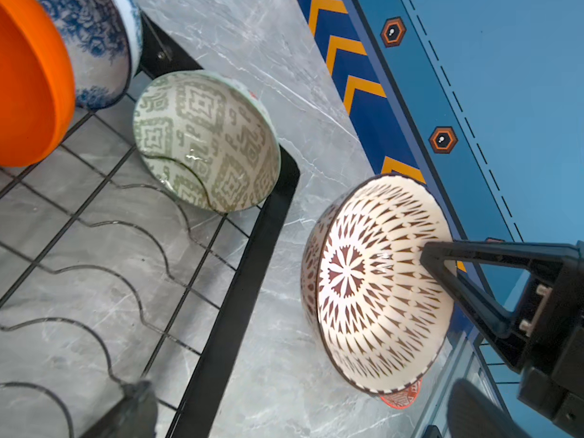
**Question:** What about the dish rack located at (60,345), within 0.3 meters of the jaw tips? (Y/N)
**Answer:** Y

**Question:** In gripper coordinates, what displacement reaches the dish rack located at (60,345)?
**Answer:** left: 0.157 meters / down: 0.077 meters / forward: 0.092 meters

